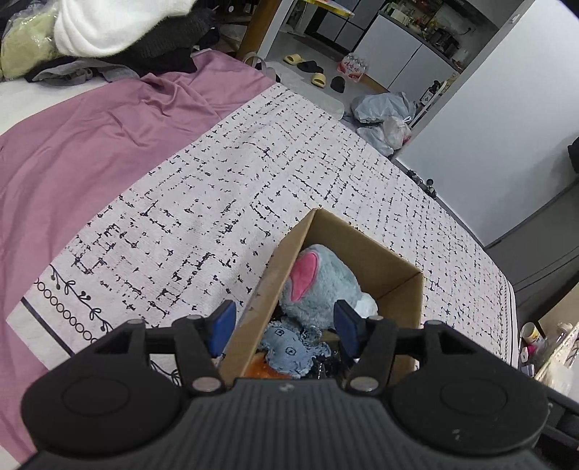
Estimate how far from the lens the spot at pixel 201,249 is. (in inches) ~11 inches
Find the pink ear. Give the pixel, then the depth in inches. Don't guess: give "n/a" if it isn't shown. 302,277, 10 inches
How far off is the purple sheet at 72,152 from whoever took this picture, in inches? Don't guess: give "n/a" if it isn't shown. ~11 inches
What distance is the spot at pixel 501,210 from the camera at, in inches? ~51 inches
